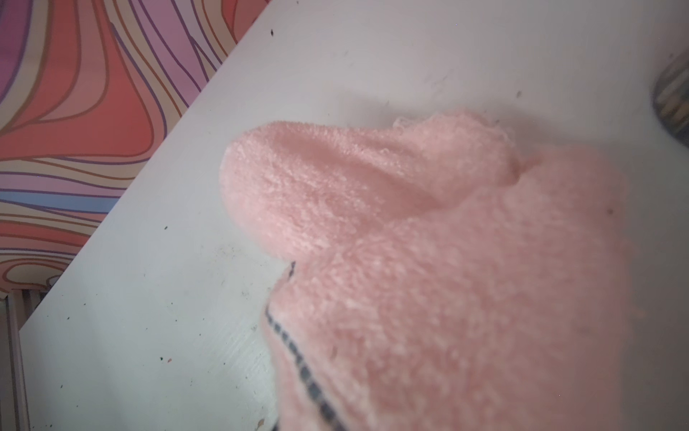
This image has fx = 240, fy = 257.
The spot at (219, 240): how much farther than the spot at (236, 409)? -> 2.2 inches.
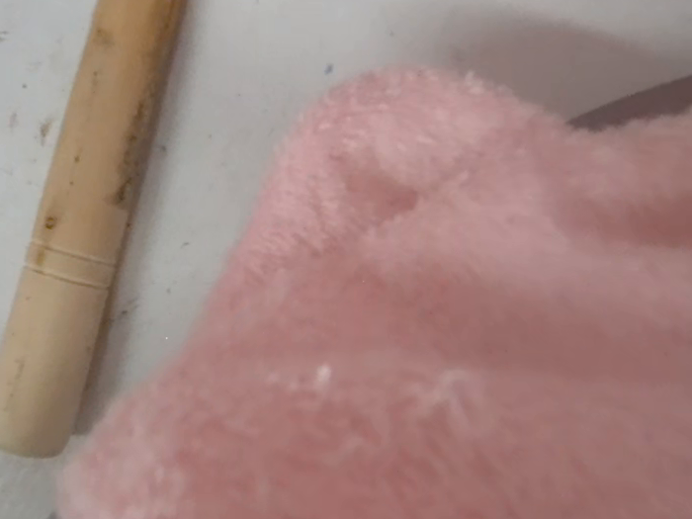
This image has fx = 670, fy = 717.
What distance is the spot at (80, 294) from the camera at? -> 6.4 inches.
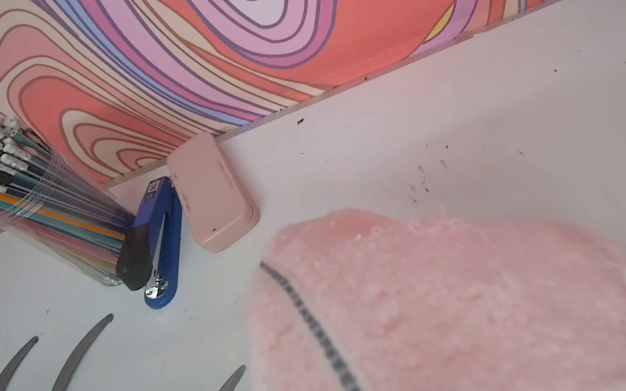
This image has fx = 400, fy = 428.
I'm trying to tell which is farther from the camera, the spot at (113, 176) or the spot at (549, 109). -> The spot at (113, 176).
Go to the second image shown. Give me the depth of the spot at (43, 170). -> 7.5 inches.
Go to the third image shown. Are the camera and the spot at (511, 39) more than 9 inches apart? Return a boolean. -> True
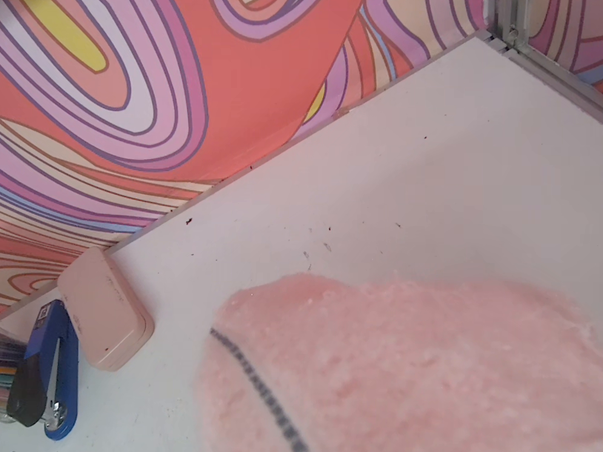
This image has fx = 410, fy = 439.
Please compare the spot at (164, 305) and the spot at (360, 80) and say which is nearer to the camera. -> The spot at (164, 305).
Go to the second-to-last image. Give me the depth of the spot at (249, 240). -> 17.9 inches.
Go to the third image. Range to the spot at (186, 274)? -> 18.1 inches.
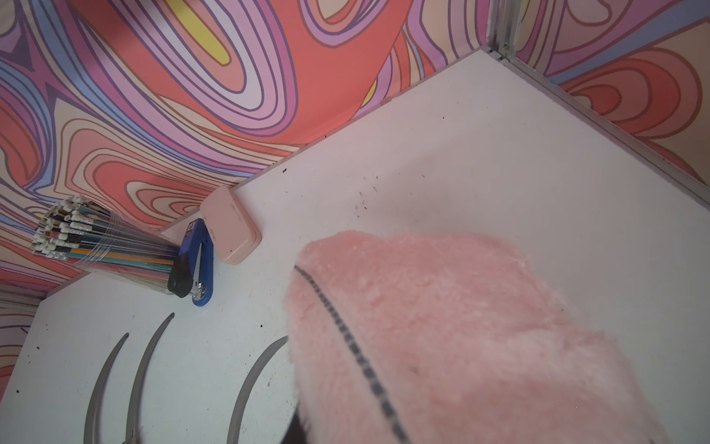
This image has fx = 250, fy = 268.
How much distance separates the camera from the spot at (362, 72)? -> 18.1 inches.
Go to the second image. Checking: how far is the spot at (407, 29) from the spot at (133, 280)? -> 3.7 inches.
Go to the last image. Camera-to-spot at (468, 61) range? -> 17.9 inches.
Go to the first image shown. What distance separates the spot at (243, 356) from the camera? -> 7.9 inches.
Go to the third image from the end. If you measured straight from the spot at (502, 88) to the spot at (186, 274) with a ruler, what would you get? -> 16.1 inches.
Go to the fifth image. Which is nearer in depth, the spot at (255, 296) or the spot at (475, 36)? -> The spot at (255, 296).
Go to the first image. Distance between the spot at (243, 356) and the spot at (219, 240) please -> 4.2 inches.
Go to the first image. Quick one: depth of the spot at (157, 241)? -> 11.1 inches.
